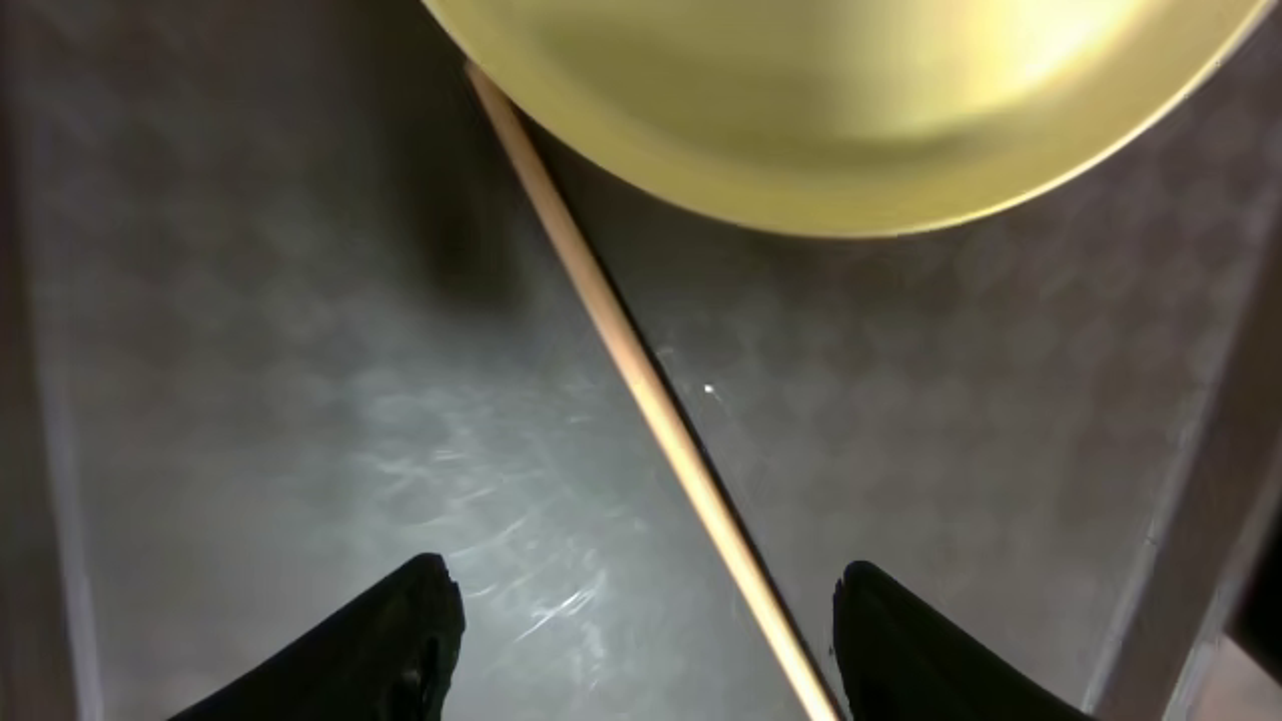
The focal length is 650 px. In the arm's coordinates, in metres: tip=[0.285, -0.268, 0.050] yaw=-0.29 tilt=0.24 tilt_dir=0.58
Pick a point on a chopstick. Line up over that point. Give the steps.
Chopstick: at (642, 381)
Spot straight below the gripper: (604, 443)
Gap right in the picture ≈ 0.008 m
Gap up in the picture ≈ 0.015 m
Picture right, in the arm's axes = (cos(yaw), sin(yaw)) = (cos(-0.29), sin(-0.29)) = (0.958, -0.286)
Picture up, in the arm's axes = (-sin(yaw), cos(yaw)) = (0.286, 0.958)
Move = gap right · picture right + gap up · picture up = 0.008 · (0.958, -0.286) + 0.015 · (0.286, 0.958) = (0.012, 0.012) m
Target = tip + move = (0.285, -0.268) + (0.012, 0.012) = (0.297, -0.256) m
Length of the move = √(0.012² + 0.012²) = 0.017 m
Lined up to begin with (within 0.02 m)? 0.017 < 0.02, so yes
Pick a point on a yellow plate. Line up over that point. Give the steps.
Yellow plate: at (842, 99)
Spot straight below the gripper: (604, 443)
Gap right in the picture ≈ 0.049 m
Gap up in the picture ≈ 0.074 m
Picture right, in the arm's axes = (cos(yaw), sin(yaw)) = (cos(-0.29), sin(-0.29)) = (0.958, -0.286)
Picture up, in the arm's axes = (-sin(yaw), cos(yaw)) = (0.286, 0.958)
Move = gap right · picture right + gap up · picture up = 0.049 · (0.958, -0.286) + 0.074 · (0.286, 0.958) = (0.068, 0.057) m
Target = tip + move = (0.285, -0.268) + (0.068, 0.057) = (0.353, -0.211) m
Length of the move = √(0.068² + 0.057²) = 0.089 m
Lined up to begin with (within 0.02 m)? 0.089 ≥ 0.02, so no
